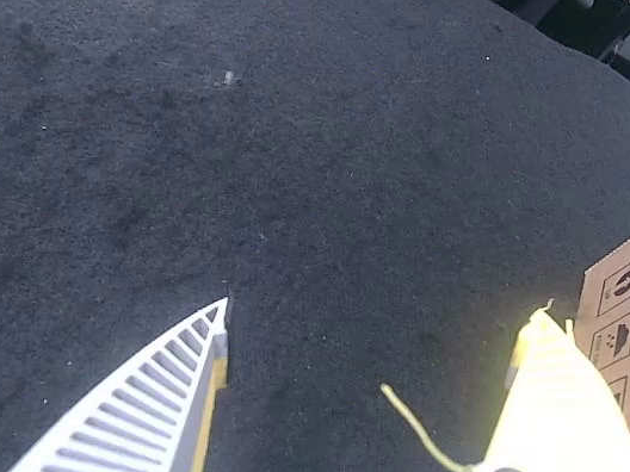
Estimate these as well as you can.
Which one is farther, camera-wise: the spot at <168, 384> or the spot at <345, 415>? the spot at <345, 415>
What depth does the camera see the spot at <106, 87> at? I'd estimate 23.0 cm.
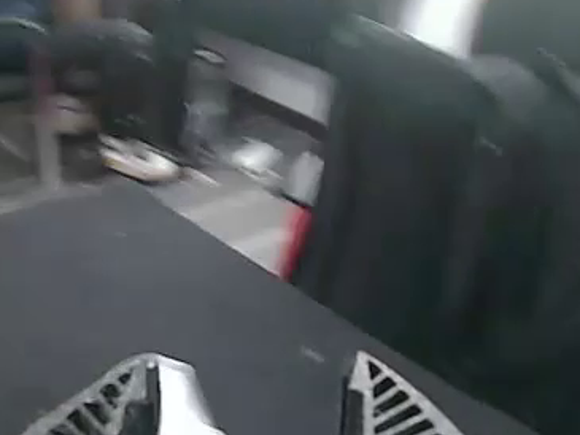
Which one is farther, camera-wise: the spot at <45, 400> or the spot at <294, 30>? the spot at <294, 30>
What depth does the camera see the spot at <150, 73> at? I'd estimate 227.7 cm.
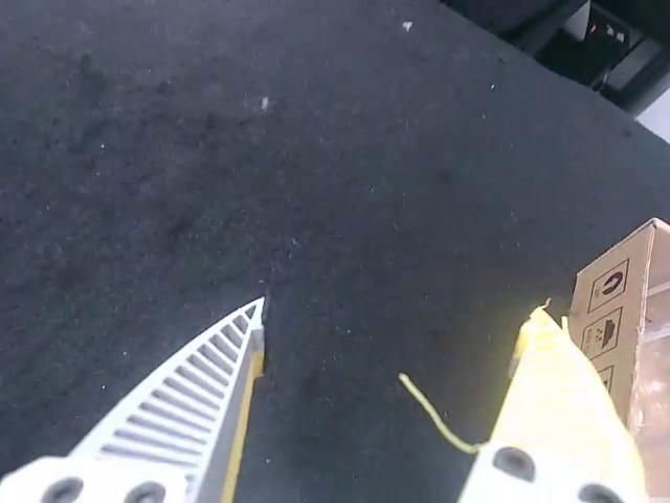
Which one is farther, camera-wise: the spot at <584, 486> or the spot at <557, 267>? the spot at <557, 267>
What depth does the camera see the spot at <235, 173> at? I'd estimate 22.7 cm.
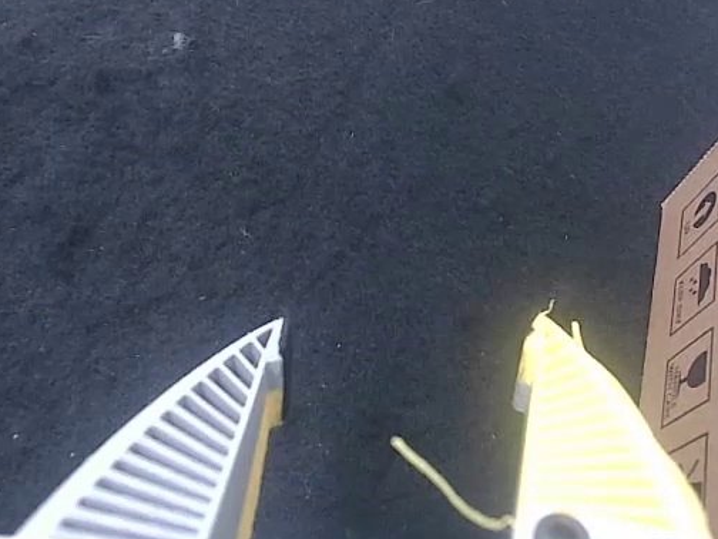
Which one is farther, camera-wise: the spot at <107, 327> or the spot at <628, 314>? the spot at <628, 314>
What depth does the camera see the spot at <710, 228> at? I'd estimate 20.1 cm.
